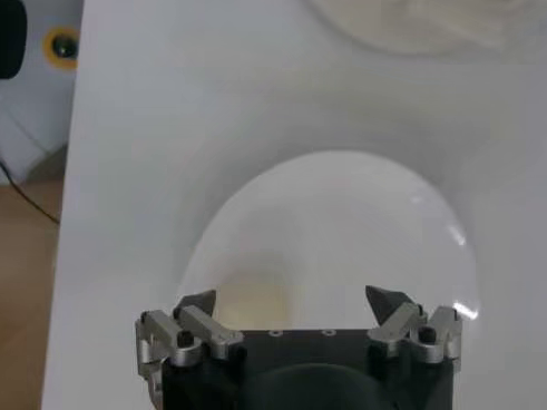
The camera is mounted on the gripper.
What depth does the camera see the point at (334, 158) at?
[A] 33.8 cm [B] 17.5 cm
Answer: A
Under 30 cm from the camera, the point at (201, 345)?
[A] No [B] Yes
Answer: B
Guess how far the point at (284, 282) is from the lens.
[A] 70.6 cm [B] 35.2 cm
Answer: B
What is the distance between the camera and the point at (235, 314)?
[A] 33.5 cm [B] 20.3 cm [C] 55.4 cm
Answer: A
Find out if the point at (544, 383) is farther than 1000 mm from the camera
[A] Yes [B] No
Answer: B
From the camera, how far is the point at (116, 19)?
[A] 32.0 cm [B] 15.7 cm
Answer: A
